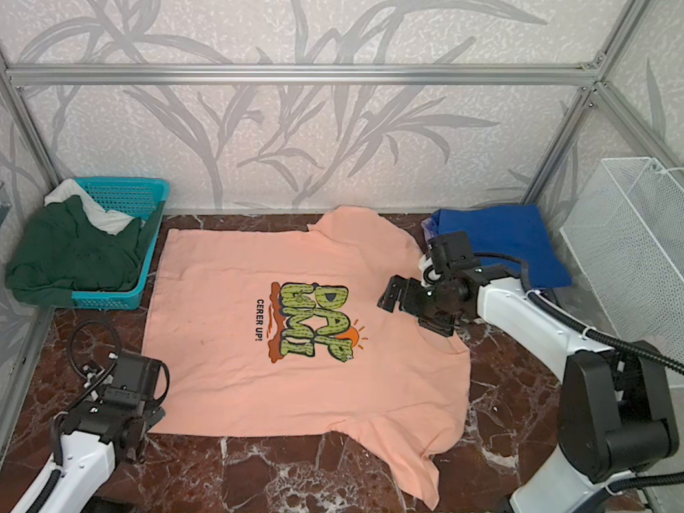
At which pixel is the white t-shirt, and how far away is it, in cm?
(112, 221), 121.0 cm
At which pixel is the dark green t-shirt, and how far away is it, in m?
(55, 253), 1.058 m
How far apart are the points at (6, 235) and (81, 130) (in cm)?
28.6
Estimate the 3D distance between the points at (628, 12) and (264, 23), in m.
0.674
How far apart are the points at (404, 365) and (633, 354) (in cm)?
50.6
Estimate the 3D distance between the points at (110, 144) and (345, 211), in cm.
60.4
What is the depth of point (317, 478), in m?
0.825
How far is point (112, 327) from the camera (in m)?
1.021
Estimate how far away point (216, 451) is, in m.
0.857
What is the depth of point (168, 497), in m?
0.806
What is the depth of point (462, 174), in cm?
120.6
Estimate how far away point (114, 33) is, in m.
0.925
